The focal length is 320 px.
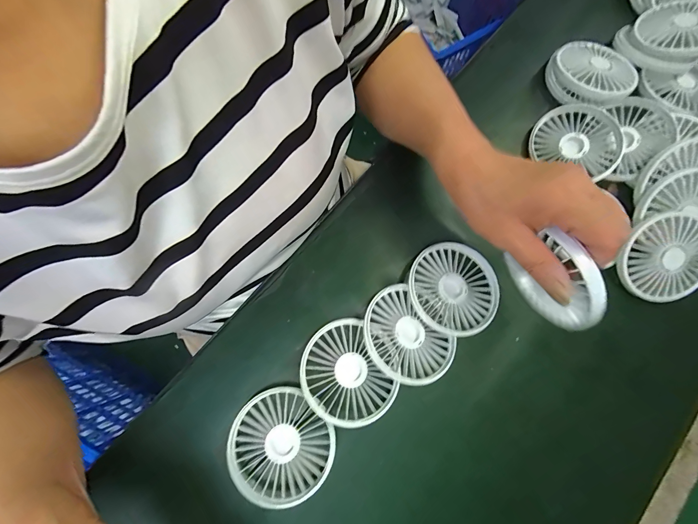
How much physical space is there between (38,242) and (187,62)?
0.384 feet

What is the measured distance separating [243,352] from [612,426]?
1.176 feet

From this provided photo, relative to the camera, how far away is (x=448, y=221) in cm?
34.2

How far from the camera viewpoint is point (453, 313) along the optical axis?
30.0cm

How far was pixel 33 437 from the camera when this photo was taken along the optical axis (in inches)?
9.64

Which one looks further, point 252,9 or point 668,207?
point 668,207

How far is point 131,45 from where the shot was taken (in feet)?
0.457

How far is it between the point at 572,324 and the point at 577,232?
79mm

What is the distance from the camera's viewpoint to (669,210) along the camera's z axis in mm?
300

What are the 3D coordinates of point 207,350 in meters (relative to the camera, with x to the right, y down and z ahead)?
(-0.133, 0.084, 0.302)

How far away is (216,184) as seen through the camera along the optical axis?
0.657 feet

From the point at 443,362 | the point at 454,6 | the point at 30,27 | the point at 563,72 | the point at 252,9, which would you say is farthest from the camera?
the point at 454,6

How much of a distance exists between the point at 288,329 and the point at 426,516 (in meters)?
0.209

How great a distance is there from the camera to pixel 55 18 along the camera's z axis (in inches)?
4.90

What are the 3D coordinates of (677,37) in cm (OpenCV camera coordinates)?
(36.1, -24.7, 34.0)

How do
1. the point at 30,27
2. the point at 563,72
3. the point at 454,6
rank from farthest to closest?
the point at 454,6 > the point at 563,72 > the point at 30,27

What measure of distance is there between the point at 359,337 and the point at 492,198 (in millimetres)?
169

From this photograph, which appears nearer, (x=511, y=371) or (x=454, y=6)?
(x=511, y=371)

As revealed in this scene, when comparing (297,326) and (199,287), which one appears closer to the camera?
(199,287)

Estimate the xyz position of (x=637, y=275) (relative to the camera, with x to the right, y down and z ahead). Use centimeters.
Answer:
(28.5, 1.4, 30.8)

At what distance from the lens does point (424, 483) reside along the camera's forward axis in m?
0.294

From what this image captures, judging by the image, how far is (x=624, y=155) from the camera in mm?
335

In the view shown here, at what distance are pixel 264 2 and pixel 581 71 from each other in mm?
345
